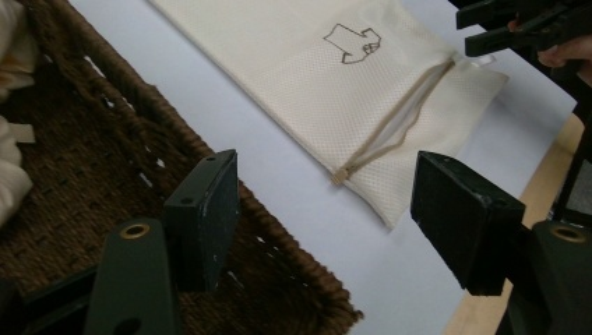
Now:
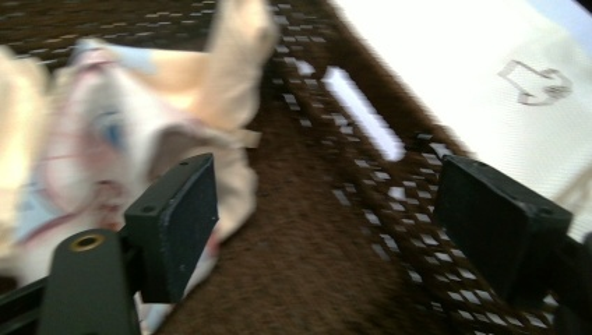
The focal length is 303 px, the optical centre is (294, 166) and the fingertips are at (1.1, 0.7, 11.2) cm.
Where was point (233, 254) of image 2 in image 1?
[2, 260]
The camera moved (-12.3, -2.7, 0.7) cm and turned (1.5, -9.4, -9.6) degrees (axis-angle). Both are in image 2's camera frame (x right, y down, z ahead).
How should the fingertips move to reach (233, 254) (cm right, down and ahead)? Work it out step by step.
Same point in image 1: (2, 260)
Lens distortion: small
Corrected for the turn = (2, 260) rotated by (-1.5, 9.4, 9.6) degrees = (74, 216)
Parallax in x = 74 - 233 = -159 px
Pixels from centre = 74 - 294 = -220 px
Depth = (focal length × move right - pixels from centre × move ahead) / parallax = (303 × (-12.3) - (-220) × 0.7) / (-159) = (-3726.9 - (-154)) / (-159) = -3572.9 / (-159) = 22.5 cm
Right of the camera = (x - centre x) × depth / focal length = (233 - 294) × 22.5 / 303 = -4.5 cm
Down from the camera = (y - centre y) × depth / focal length = (254 - 166) × 22.5 / 303 = 6.5 cm
From the fingertips = (right, down, depth) - fingertips = (-4.5, 6.5, 22.5) - (1.1, 0.7, 11.2) = (-5.6, 5.8, 11.3) cm
Between the fingers? no
